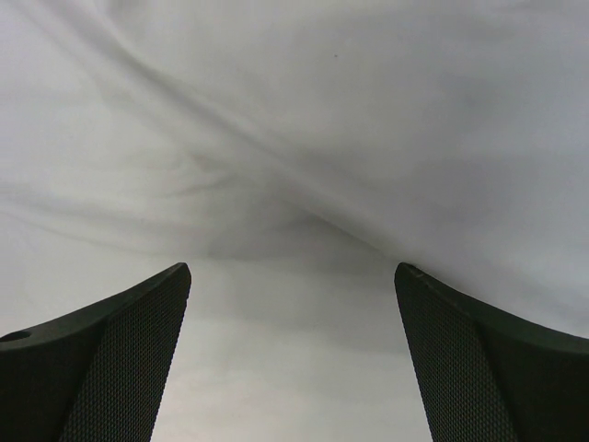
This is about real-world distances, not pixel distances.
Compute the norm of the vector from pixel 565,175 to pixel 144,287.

approximately 15.0 cm

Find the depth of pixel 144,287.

approximately 11.2 cm

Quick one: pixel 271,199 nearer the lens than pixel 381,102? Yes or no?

no

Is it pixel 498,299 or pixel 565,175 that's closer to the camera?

pixel 565,175

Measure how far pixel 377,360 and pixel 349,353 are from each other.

approximately 1.5 cm

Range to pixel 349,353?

approximately 18.5 cm

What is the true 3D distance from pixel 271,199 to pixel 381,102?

approximately 6.1 cm

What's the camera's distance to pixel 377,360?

approximately 18.3 cm

